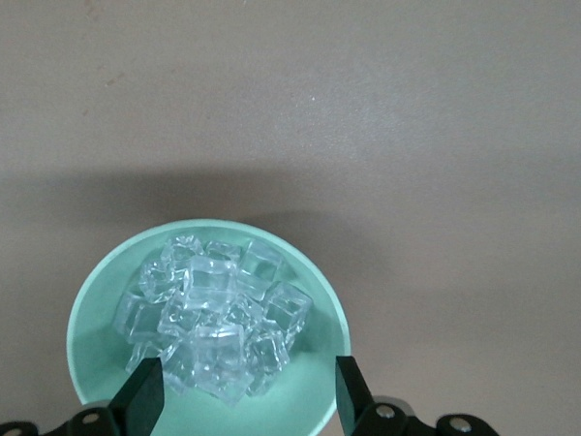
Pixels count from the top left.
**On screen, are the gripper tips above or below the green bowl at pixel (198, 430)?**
The gripper tips appear above the green bowl at pixel (198, 430) in the 2D image.

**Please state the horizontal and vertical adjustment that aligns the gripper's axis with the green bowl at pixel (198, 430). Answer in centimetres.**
The alignment correction needed for the green bowl at pixel (198, 430) in the end effector's frame is 3.1 centimetres left and 5.6 centimetres down.

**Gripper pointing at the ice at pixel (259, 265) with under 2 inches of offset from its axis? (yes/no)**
yes

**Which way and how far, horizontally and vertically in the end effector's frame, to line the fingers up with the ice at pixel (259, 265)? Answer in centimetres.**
The sideways and vertical offset from the gripper's axis to the ice at pixel (259, 265) is 0.4 centimetres right and 3.8 centimetres up.

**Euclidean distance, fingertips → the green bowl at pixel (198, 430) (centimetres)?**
The fingertips are 7.6 centimetres from the green bowl at pixel (198, 430).

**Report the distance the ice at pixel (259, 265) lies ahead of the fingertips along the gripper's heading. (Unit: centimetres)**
That'd be 4.0 centimetres.

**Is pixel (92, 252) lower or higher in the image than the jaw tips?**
Pixel (92, 252) is higher in the image.

